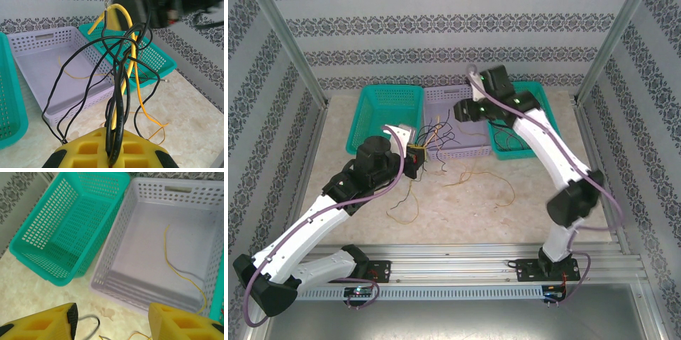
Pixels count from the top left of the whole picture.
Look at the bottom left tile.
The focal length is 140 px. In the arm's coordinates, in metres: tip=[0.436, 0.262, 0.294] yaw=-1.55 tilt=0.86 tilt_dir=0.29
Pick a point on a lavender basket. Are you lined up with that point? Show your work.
Lavender basket: pixel (105, 266)
Where the gripper would land if it went straight down: (142, 310)
Offset right in the image ~ -0.092 m
Offset up in the image ~ 0.110 m
Image right, in the arm's axes = (cos(yaw), sin(yaw)) = (cos(-1.55), sin(-1.55)) = (0.021, -1.000)
Image up, in the arm's axes = (-sin(yaw), cos(yaw)) = (1.000, 0.021)
Move = offset right * image right + offset up * image up = -0.092 * (0.021, -1.000) + 0.110 * (1.000, 0.021) = (0.108, 0.094) m
Goal = tip + move = (0.436, 0.262) + (0.108, 0.094) = (0.544, 0.356) m
Distance to move = sqrt(0.108**2 + 0.094**2) = 0.143 m
Lined up (within 0.02 m)? 0.143 >= 0.02, so no
